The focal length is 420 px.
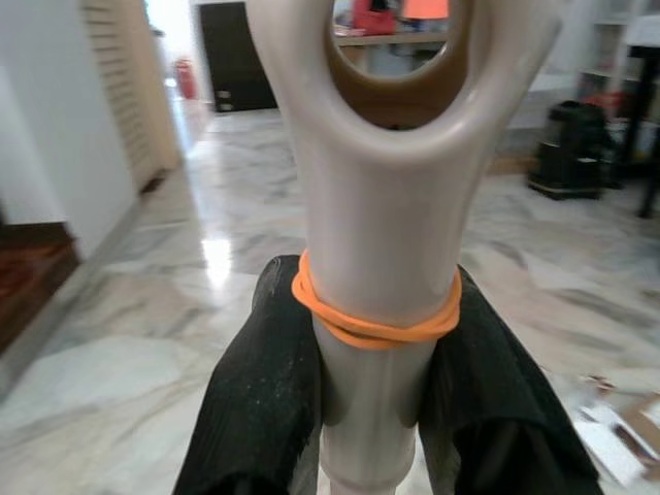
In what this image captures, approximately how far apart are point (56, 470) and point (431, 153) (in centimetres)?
111.2

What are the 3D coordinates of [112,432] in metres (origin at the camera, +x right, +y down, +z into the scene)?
(-0.494, 0.423, 0.941)

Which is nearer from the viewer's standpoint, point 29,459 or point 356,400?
point 356,400

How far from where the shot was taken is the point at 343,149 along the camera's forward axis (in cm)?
6.3

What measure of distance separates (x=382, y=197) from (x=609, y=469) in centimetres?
102.1

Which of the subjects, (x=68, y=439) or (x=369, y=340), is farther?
(x=68, y=439)

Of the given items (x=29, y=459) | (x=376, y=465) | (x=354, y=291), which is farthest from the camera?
(x=29, y=459)

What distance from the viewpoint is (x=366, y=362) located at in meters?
0.062

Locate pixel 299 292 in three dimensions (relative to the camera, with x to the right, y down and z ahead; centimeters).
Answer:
(-0.5, 0.7, 6.3)

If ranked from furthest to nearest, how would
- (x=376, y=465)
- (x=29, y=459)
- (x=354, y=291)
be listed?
(x=29, y=459) → (x=376, y=465) → (x=354, y=291)

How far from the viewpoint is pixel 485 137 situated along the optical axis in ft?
0.227

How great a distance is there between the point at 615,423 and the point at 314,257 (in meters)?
1.053

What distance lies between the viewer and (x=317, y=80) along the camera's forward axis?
0.204 ft

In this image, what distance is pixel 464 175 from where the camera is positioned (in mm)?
69

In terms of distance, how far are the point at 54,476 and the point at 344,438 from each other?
106.6 centimetres

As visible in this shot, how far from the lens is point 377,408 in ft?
0.230

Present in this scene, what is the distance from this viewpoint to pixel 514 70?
64 millimetres

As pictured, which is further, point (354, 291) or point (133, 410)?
point (133, 410)

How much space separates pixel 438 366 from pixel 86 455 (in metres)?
1.080

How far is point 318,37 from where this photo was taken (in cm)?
6.0

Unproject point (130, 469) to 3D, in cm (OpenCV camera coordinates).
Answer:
(-41.9, 46.6, 86.6)

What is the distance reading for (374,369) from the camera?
2.50 inches
